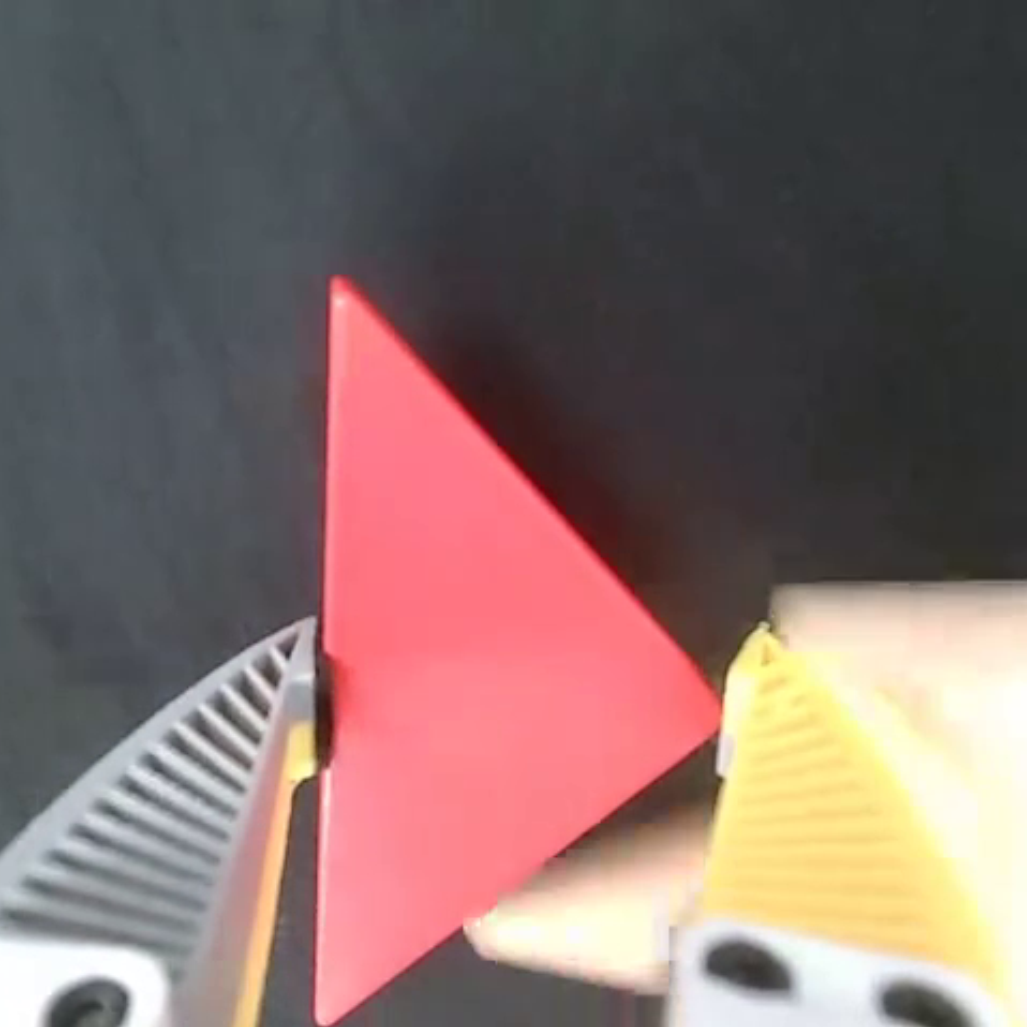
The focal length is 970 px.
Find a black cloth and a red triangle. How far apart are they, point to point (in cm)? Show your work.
Black cloth: pixel (755, 266), depth ≈ 12.9 cm
Red triangle: pixel (511, 695), depth ≈ 12.5 cm
Difference in the image plane ≈ 6.5 cm
Depth difference = 12.9 - 12.5 = 0.4 cm
Straight-line distance = √(difference in the image plane² + depth difference²) = √(6.5² + 0.4²) = 6.5 cm
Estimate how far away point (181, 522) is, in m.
0.146
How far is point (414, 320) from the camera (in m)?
0.132
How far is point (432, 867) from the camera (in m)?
0.135
